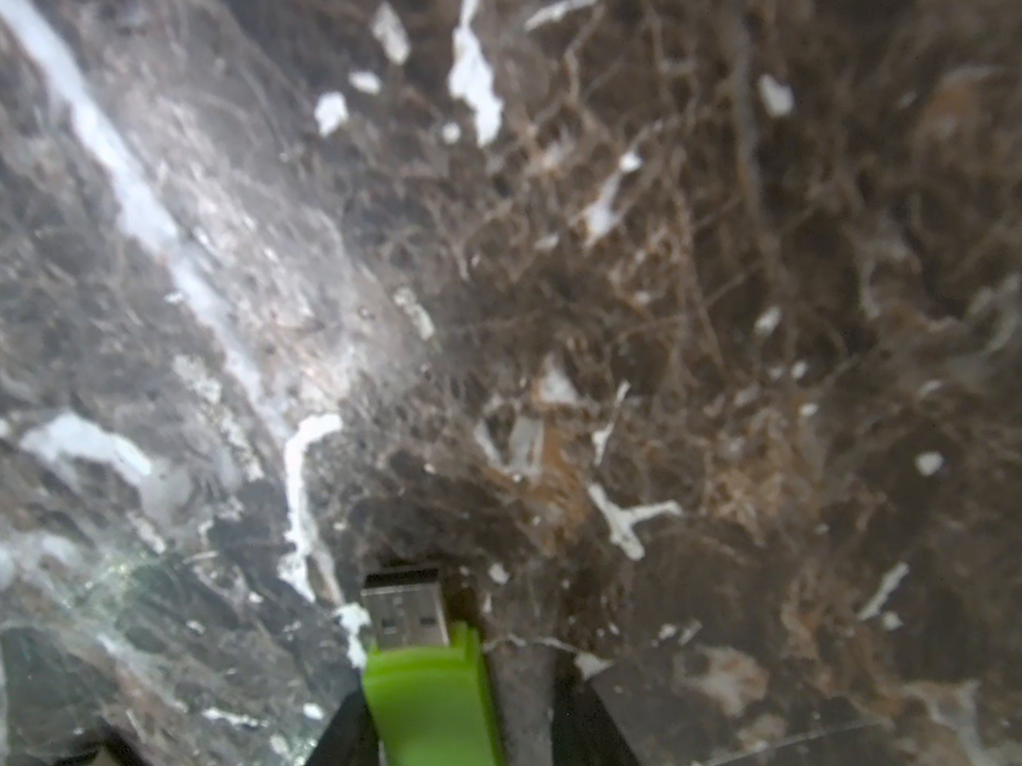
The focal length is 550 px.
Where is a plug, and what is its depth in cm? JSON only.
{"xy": [404, 606], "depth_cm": 8.1}
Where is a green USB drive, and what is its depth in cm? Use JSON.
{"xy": [439, 733], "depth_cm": 8.6}
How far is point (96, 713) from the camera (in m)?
0.105
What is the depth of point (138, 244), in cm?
7.2
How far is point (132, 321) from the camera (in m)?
0.076
